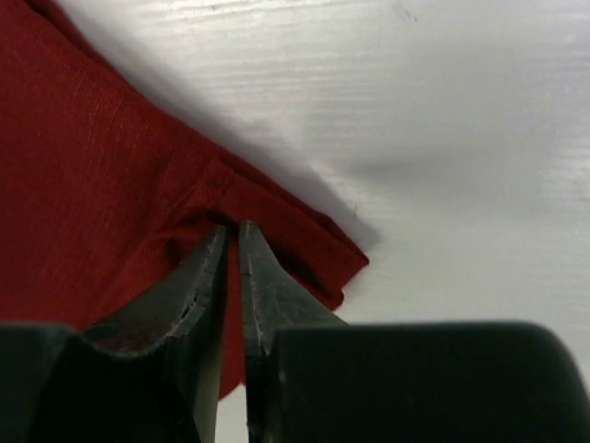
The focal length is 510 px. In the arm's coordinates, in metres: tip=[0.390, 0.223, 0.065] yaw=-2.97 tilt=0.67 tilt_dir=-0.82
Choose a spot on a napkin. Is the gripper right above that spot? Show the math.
Napkin: at (56, 192)
Spot straight below the gripper: (272, 198)
Error right in the image ~ -0.099 m
Error up in the image ~ -0.011 m
Image right, in the arm's axes = (cos(yaw), sin(yaw)) = (cos(-2.97), sin(-2.97)) = (-0.985, -0.171)
Image up, in the arm's axes = (-sin(yaw), cos(yaw)) = (0.171, -0.985)
Move = error right * image right + error up * image up = -0.099 * (-0.985, -0.171) + (-0.011) * (0.171, -0.985) = (0.096, 0.028) m
Goal = tip + move = (0.390, 0.223) + (0.096, 0.028) = (0.486, 0.251) m
Distance to move = sqrt(0.096**2 + 0.028**2) = 0.100 m
Lined up (within 0.02 m)? 0.100 >= 0.02, so no
